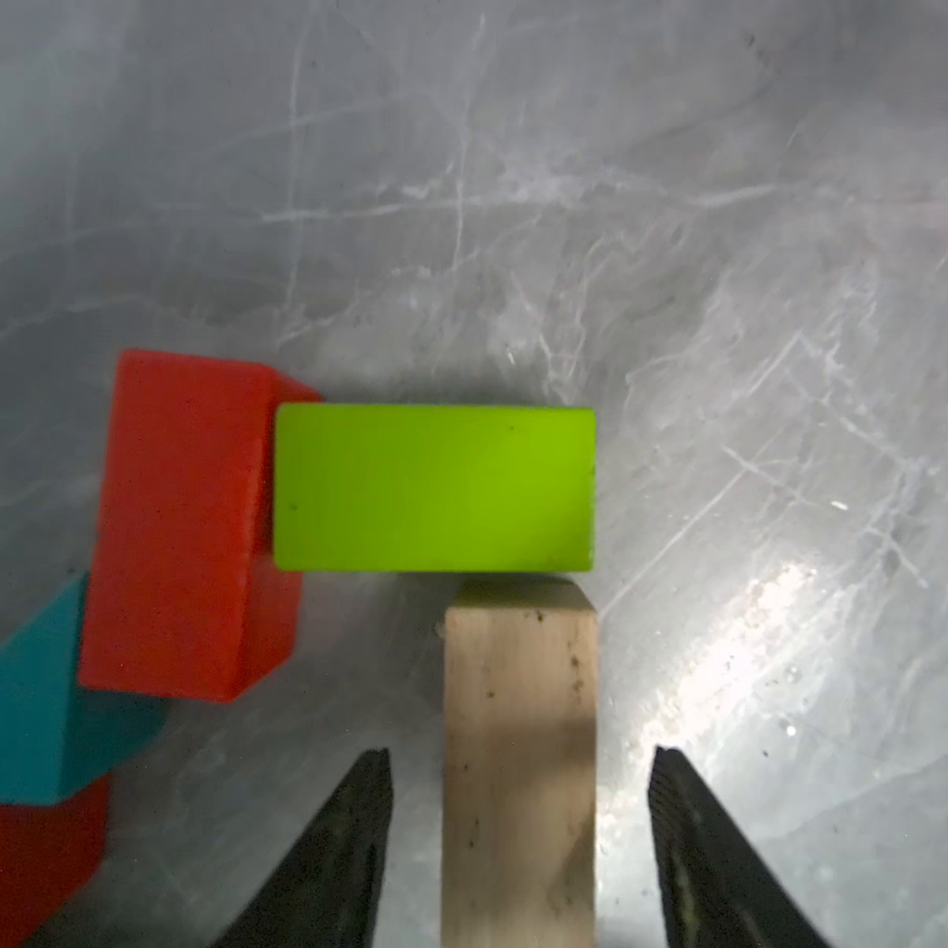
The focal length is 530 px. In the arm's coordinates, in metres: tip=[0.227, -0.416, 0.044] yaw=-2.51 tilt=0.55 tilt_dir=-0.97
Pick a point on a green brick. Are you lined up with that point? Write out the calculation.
Green brick: at (433, 488)
Going straight down, the gripper lands at: (540, 774)
Error right in the picture: about -0.019 m
Error up in the picture: about 0.049 m
Picture right, in the arm's axes = (cos(yaw), sin(yaw)) = (cos(-2.51), sin(-2.51)) = (-0.807, -0.590)
Picture up, in the arm's axes = (-sin(yaw), cos(yaw)) = (0.590, -0.807)
Move = error right * picture right + error up * picture up = -0.019 * (-0.807, -0.590) + 0.049 * (0.590, -0.807) = (0.044, -0.028) m
New position = tip + move = (0.227, -0.416) + (0.044, -0.028) = (0.271, -0.444) m
Length of the move = sqrt(0.044^2 + (-0.028)^2) = 0.052 m
Lined up (within 0.02 m)? 0.052 >= 0.02, so no
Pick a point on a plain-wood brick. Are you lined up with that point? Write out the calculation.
Plain-wood brick: at (520, 738)
Going straight down, the gripper lands at: (540, 774)
Error right in the picture: about -0.004 m
Error up in the picture: about 0.009 m
Picture right, in the arm's axes = (cos(yaw), sin(yaw)) = (cos(-2.51), sin(-2.51)) = (-0.807, -0.590)
Picture up, in the arm's axes = (-sin(yaw), cos(yaw)) = (0.590, -0.807)
Move = error right * picture right + error up * picture up = -0.004 * (-0.807, -0.590) + 0.009 * (0.590, -0.807) = (0.009, -0.005) m
New position = tip + move = (0.227, -0.416) + (0.009, -0.005) = (0.236, -0.421) m
Length of the move = sqrt(0.009^2 + (-0.005)^2) = 0.010 m
Lined up (within 0.02 m)? 0.010 < 0.02, so yes
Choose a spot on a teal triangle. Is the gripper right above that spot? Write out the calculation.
Teal triangle: at (3, 738)
Going straight down, the gripper lands at: (540, 774)
Error right in the picture: about -0.097 m
Error up in the picture: about 0.006 m
Picture right, in the arm's axes = (cos(yaw), sin(yaw)) = (cos(-2.51), sin(-2.51)) = (-0.807, -0.590)
Picture up, in the arm's axes = (-sin(yaw), cos(yaw)) = (0.590, -0.807)
Move = error right * picture right + error up * picture up = -0.097 * (-0.807, -0.590) + 0.006 * (0.590, -0.807) = (0.082, 0.052) m
New position = tip + move = (0.227, -0.416) + (0.082, 0.052) = (0.309, -0.364) m
Length of the move = sqrt(0.082^2 + 0.052^2) = 0.097 m
Lined up (within 0.02 m)? 0.097 >= 0.02, so no
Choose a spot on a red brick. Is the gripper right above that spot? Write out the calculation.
Red brick: at (182, 525)
Going straight down, the gripper lands at: (540, 774)
Error right in the picture: about -0.065 m
Error up in the picture: about 0.042 m
Picture right, in the arm's axes = (cos(yaw), sin(yaw)) = (cos(-2.51), sin(-2.51)) = (-0.807, -0.590)
Picture up, in the arm's axes = (-sin(yaw), cos(yaw)) = (0.590, -0.807)
Move = error right * picture right + error up * picture up = -0.065 * (-0.807, -0.590) + 0.042 * (0.590, -0.807) = (0.077, 0.004) m
New position = tip + move = (0.227, -0.416) + (0.077, 0.004) = (0.304, -0.412) m
Length of the move = sqrt(0.077^2 + 0.004^2) = 0.077 m
Lined up (within 0.02 m)? 0.077 >= 0.02, so no
